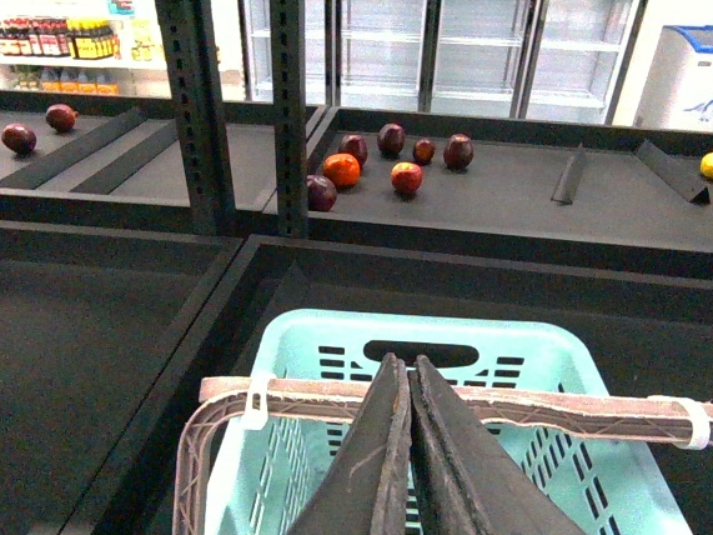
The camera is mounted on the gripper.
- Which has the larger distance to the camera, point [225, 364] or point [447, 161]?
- Point [447, 161]
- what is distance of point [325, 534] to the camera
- About 2.3 inches
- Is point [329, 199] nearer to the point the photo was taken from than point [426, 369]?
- No
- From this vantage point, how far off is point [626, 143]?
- About 57.2 inches
